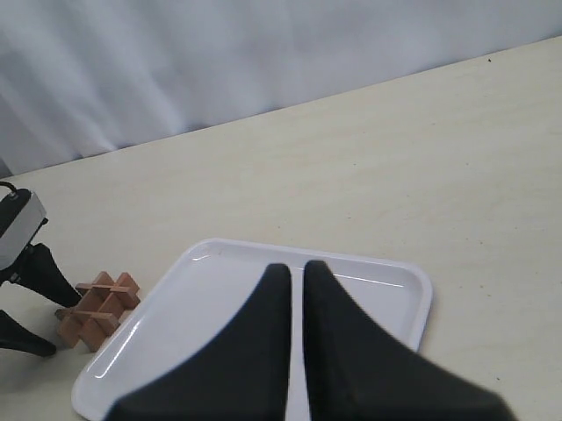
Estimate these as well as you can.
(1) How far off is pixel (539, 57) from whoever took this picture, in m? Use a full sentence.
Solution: Pixel (539, 57) sits 0.558 m from the camera.
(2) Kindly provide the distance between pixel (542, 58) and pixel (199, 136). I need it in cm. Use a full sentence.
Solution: Between pixel (542, 58) and pixel (199, 136), the distance is 49.6 cm.
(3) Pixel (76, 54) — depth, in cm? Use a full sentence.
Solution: The distance between the lens and pixel (76, 54) is 68.1 cm.
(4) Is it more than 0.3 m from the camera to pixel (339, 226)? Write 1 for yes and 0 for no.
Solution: 1
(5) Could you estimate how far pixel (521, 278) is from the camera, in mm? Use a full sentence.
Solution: Looking through the camera, pixel (521, 278) is about 320 mm away.
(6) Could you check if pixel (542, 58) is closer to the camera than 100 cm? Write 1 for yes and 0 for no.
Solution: 1
